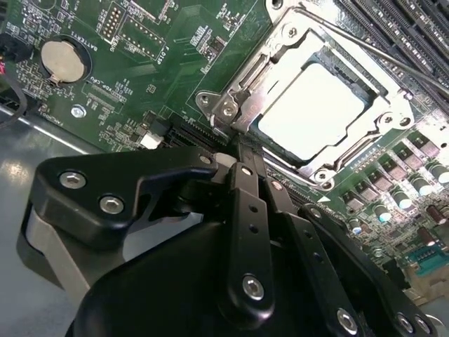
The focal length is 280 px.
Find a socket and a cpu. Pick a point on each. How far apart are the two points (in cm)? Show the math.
Socket: at (232, 106), depth ≈ 14.3 cm
Cpu: at (311, 111), depth ≈ 14.2 cm
Offset across the image ≈ 4.1 cm
Depth offset = 14.3 - 14.2 = 0.1 cm
Total distance = √(offset across the image² + depth offset²) = √(4.1² + 0.1²) = 4.1 cm
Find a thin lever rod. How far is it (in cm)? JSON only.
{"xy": [389, 57], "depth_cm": 13.2}
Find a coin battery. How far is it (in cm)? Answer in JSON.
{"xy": [62, 59], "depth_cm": 13.2}
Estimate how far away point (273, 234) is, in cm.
10.5
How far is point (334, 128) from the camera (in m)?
0.15
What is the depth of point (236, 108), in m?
0.14
